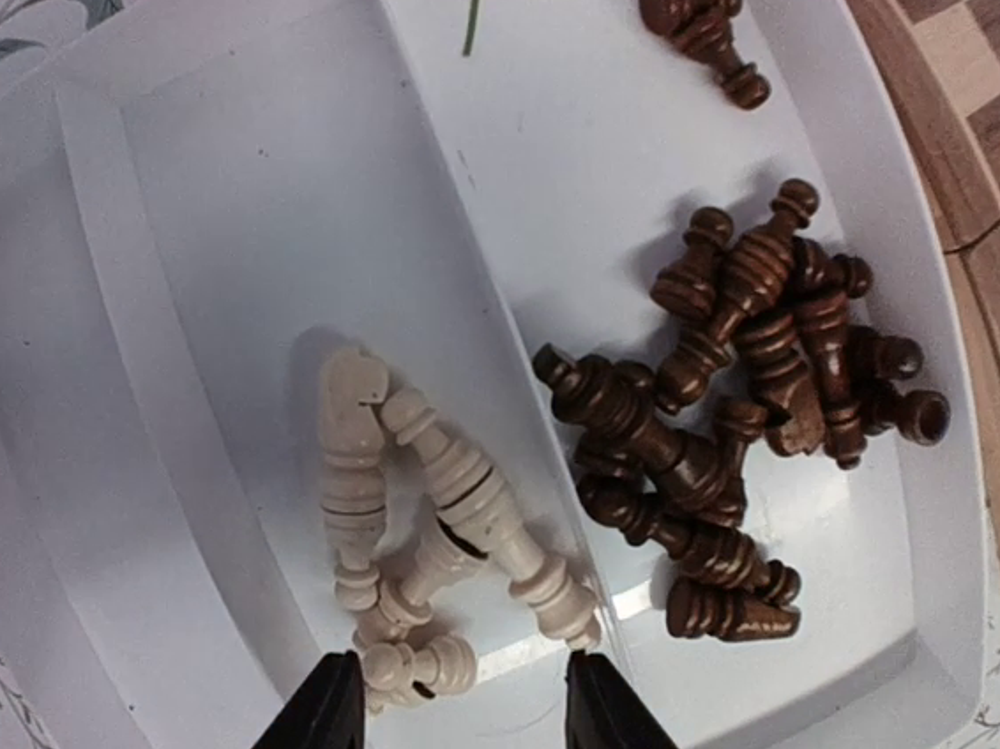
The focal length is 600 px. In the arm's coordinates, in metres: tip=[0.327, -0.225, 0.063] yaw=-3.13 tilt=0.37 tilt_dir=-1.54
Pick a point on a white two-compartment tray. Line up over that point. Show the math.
White two-compartment tray: pixel (214, 196)
Spot straight below the gripper: (467, 579)
Error right in the picture ~ -0.066 m
Error up in the picture ~ 0.095 m
Picture right, in the arm's axes = (cos(yaw), sin(yaw)) = (cos(-3.13), sin(-3.13)) = (-1.000, -0.012)
Picture up, in the arm's axes = (-sin(yaw), cos(yaw)) = (0.012, -1.000)
Move = error right * picture right + error up * picture up = -0.066 * (-1.000, -0.012) + 0.095 * (0.012, -1.000) = (0.067, -0.094) m
Target = tip + move = (0.327, -0.225) + (0.067, -0.094) = (0.394, -0.319) m
Length of the move = sqrt(0.067**2 + (-0.094)**2) = 0.115 m
Lined up before moving (within 0.02 m)? 0.115 >= 0.02, so no
